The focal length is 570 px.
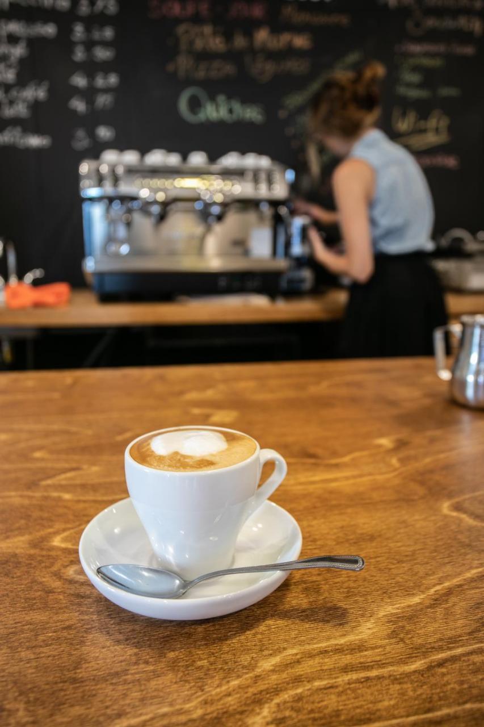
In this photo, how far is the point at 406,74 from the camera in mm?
3064

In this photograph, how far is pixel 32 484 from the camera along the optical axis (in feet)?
2.25

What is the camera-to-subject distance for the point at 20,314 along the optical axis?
232 centimetres

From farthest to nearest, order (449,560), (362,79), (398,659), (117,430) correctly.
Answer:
(362,79)
(117,430)
(449,560)
(398,659)

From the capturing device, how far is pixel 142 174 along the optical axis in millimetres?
2566

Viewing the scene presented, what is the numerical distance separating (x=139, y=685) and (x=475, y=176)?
134 inches

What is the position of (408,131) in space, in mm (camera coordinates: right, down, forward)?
(908, -1262, 3125)

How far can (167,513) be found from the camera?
459 mm

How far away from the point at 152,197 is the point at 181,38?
0.99 meters

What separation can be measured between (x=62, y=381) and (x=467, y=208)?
111 inches

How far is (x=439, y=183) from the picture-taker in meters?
3.19

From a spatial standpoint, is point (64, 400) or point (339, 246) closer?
point (64, 400)

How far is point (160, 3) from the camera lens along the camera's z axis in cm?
280

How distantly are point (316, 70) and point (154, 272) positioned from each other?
4.71 feet

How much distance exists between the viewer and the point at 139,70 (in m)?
2.85

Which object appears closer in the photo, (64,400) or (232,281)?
(64,400)

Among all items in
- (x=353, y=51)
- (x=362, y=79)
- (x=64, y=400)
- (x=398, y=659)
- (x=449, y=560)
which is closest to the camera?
(x=398, y=659)

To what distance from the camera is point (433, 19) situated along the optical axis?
9.90 feet

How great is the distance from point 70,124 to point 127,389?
221cm

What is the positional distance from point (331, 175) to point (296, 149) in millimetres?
235

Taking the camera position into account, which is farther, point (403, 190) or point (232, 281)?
point (232, 281)

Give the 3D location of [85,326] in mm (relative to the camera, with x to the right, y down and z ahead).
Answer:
(-649, -155, 2387)

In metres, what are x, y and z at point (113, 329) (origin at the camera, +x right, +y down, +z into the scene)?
(-0.61, -0.16, 2.73)
